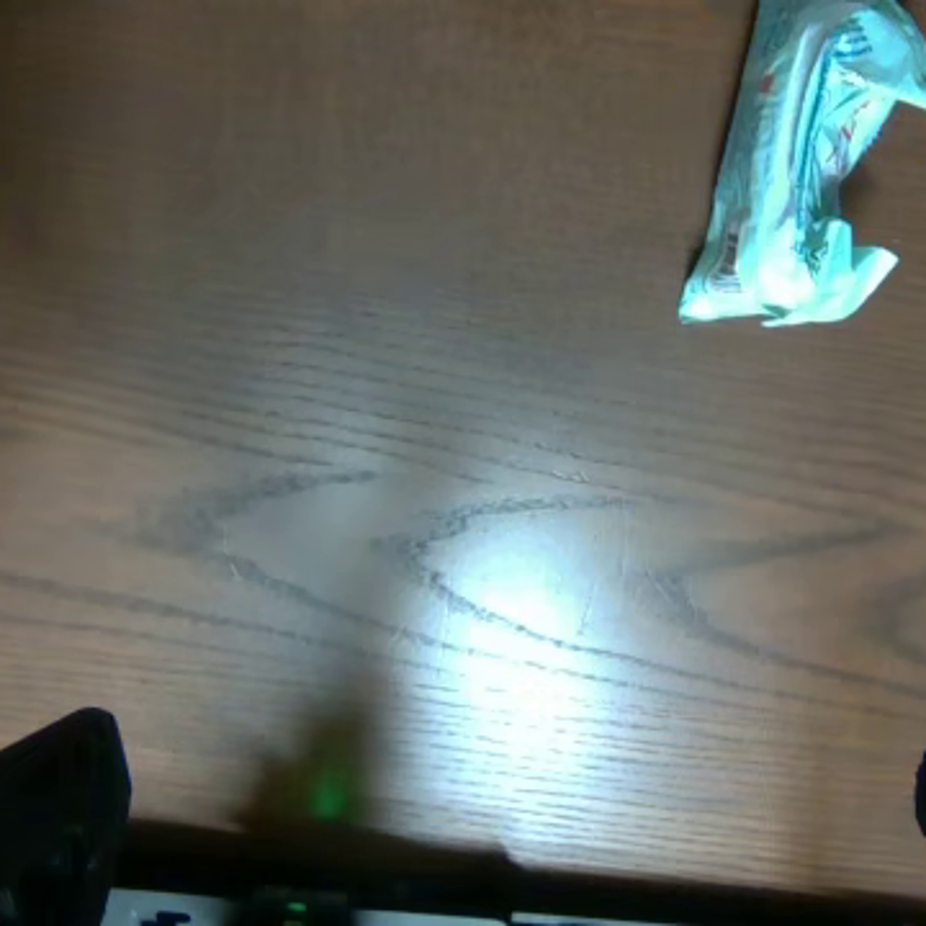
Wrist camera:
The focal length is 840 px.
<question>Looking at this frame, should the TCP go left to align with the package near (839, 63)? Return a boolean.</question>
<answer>False</answer>
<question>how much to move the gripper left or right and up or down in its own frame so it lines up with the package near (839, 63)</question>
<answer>It's 9.5 cm to the right and 7.1 cm up.</answer>
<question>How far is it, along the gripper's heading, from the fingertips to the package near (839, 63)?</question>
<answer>20.2 cm more.</answer>
